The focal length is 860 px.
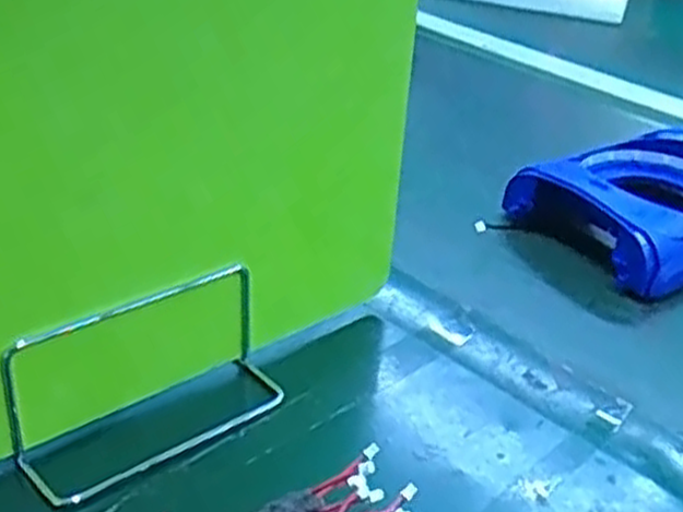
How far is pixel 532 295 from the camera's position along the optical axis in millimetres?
638

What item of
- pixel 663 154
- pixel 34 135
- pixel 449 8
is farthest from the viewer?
pixel 449 8

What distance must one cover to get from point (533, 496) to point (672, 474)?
0.291 ft

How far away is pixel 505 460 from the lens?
0.49 m

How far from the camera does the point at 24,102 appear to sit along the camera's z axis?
367 mm

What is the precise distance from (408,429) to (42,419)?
0.21 meters

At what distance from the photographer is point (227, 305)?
51.4 cm

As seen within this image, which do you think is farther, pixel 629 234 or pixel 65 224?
pixel 629 234

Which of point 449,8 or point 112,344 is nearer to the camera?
point 112,344

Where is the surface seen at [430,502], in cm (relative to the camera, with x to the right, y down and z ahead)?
(4.7, 13.2, 45.8)

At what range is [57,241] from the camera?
1.665 ft

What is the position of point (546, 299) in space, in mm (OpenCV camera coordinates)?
(154, 33, 639)

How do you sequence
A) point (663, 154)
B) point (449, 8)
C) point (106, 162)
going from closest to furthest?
point (106, 162), point (663, 154), point (449, 8)

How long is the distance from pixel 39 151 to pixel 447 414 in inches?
10.85

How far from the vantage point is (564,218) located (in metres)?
0.70

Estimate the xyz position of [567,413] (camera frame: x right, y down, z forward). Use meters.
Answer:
(0.141, 0.098, 0.530)

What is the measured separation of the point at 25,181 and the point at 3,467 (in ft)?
0.50

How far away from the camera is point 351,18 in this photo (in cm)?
47.2

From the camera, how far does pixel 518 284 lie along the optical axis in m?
0.65

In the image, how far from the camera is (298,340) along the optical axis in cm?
58.5

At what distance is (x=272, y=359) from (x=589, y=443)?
0.21 metres

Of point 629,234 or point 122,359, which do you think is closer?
point 122,359

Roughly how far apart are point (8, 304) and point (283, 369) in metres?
0.17
